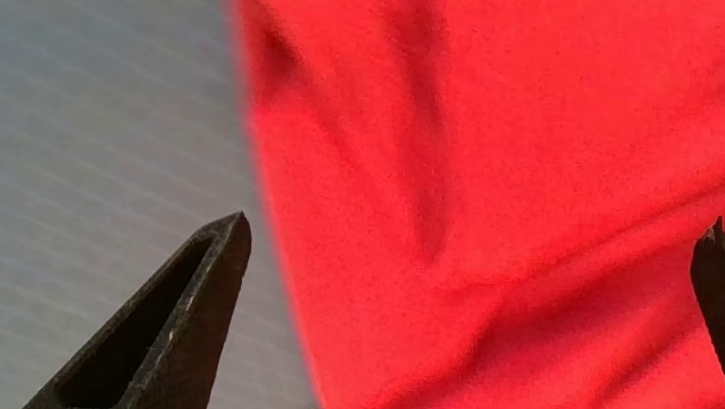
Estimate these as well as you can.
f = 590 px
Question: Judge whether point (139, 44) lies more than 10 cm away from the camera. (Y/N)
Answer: Y

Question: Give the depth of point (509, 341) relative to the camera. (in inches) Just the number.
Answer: 6.2

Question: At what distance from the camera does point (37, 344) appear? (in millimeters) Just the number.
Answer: 176

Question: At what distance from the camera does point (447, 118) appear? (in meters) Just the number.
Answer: 0.132

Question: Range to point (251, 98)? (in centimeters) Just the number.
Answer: 14.7

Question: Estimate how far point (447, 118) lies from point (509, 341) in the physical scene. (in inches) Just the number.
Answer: 2.6

